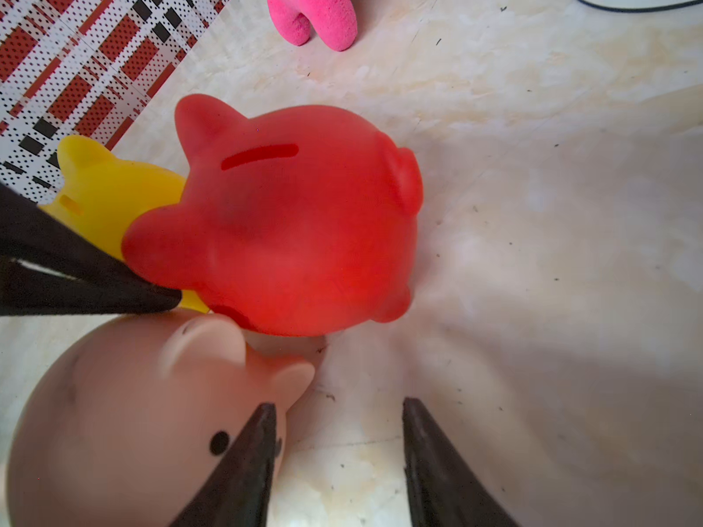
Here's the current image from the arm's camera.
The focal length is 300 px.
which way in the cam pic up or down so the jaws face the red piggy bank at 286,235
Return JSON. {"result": "up"}
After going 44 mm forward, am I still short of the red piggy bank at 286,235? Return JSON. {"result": false}
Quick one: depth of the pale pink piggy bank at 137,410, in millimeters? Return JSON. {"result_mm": 99}
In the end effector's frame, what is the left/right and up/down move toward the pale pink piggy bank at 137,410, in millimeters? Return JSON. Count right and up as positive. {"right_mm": -67, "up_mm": 1}
